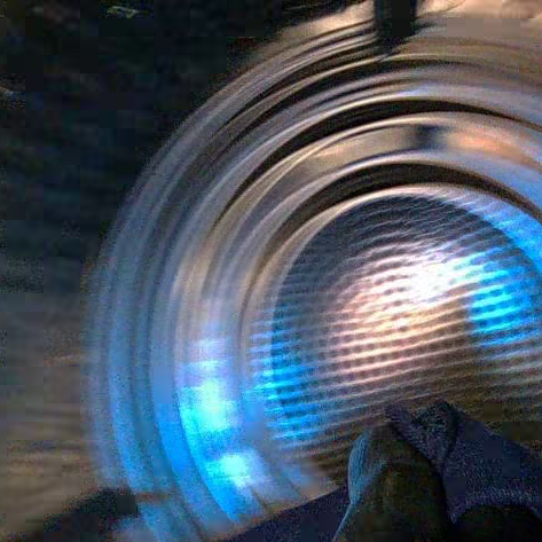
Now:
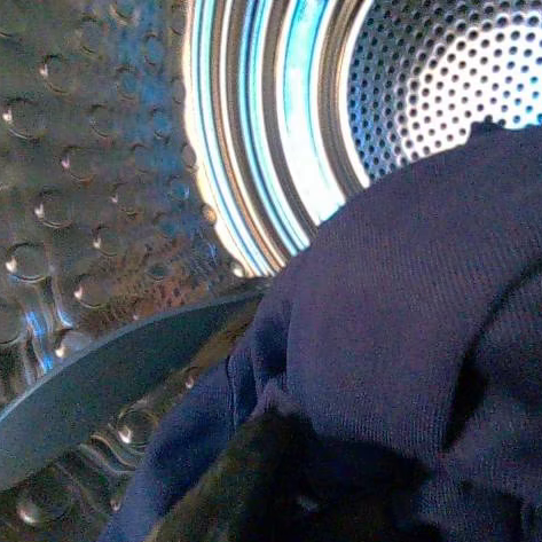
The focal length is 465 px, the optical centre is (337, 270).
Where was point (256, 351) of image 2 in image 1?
on the gripper
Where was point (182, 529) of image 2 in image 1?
on the gripper
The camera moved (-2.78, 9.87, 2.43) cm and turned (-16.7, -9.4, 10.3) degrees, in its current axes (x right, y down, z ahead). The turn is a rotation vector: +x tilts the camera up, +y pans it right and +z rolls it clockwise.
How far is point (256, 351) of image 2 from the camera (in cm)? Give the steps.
Match in image 1: it moves with the camera, so can't triangulate
Estimated depth ≈ 10.2 cm
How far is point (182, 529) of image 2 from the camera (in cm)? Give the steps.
Match in image 1: it moves with the camera, so can't triangulate
Estimated depth ≈ 6.4 cm
